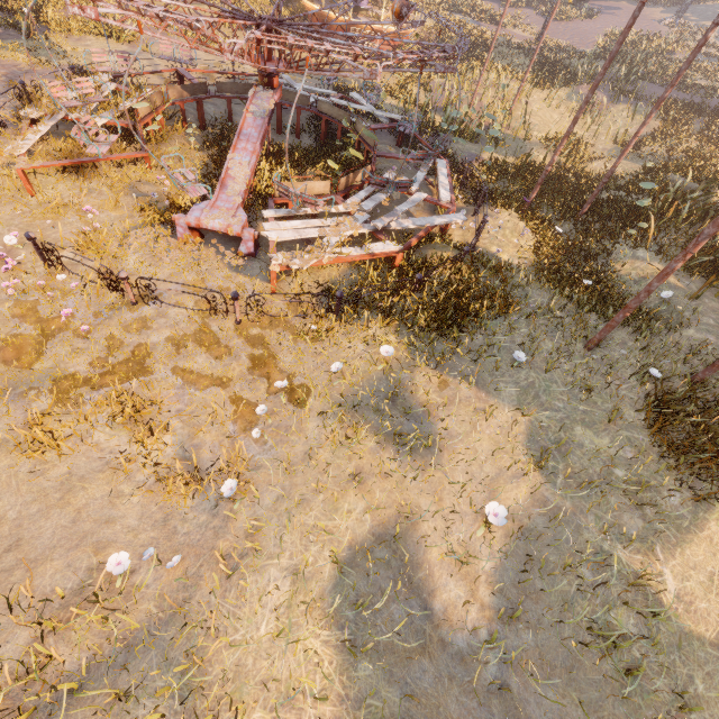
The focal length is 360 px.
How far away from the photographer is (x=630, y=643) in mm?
4402

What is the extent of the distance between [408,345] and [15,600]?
6.49m

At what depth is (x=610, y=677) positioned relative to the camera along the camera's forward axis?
4223 millimetres

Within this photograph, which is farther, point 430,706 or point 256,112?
point 256,112

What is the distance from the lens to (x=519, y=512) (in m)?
5.52

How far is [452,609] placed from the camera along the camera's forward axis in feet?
15.6

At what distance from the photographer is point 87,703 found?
3.46 meters

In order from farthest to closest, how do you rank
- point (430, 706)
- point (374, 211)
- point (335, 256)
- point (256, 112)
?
point (374, 211) → point (256, 112) → point (335, 256) → point (430, 706)

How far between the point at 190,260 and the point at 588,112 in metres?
24.7

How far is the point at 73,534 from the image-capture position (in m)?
4.68

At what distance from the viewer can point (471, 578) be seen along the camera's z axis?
5.02 m

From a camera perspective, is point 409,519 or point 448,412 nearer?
point 409,519

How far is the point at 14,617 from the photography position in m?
3.68

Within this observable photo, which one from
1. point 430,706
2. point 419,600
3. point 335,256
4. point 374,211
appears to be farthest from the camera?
point 374,211

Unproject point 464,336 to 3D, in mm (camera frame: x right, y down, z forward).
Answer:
(2218, -486, 7590)

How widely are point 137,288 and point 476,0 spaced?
48.1 meters

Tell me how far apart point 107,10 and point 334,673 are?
10409 mm

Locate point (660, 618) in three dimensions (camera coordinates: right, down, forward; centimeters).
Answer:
(386, 333, 462)

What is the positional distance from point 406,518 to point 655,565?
365cm

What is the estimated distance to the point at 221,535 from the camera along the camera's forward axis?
16.2 feet

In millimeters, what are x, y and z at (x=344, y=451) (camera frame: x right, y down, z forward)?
(-241, 1454, 5707)

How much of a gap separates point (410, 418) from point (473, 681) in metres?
3.49

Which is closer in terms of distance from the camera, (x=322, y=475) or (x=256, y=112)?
(x=322, y=475)
